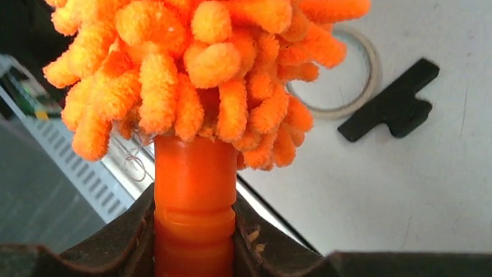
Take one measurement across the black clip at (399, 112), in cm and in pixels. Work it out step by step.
True size ≈ 4.4 cm
Edges: (382, 91), (413, 130)
Apparent size = √((413 − 382)² + (130 − 91)²) = 50 px
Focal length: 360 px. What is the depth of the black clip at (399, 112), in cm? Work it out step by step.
Distance = focal length × true size ÷ apparent size = 360 × 4.4 ÷ 50 = 31.7 cm
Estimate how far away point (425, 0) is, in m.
0.334
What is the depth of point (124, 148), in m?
0.386
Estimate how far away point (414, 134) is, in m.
0.320
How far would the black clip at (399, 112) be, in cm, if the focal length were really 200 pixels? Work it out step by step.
Distance = focal length × true size ÷ apparent size = 200 × 4.4 ÷ 50 = 17.6 cm
